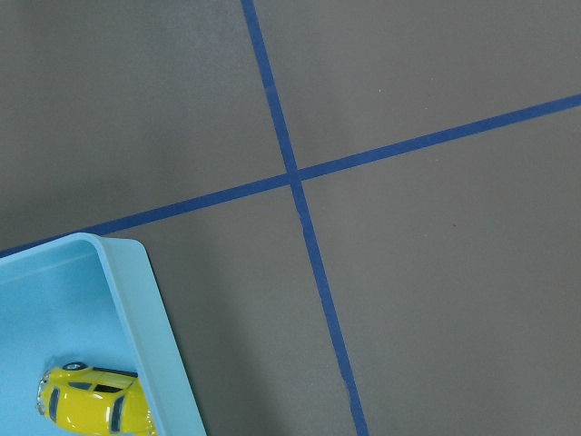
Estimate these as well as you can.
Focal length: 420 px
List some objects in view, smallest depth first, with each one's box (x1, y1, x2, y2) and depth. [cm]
- yellow toy car: [36, 362, 157, 436]; 33.5 cm
- light blue plastic bin: [0, 233, 206, 436]; 36.9 cm

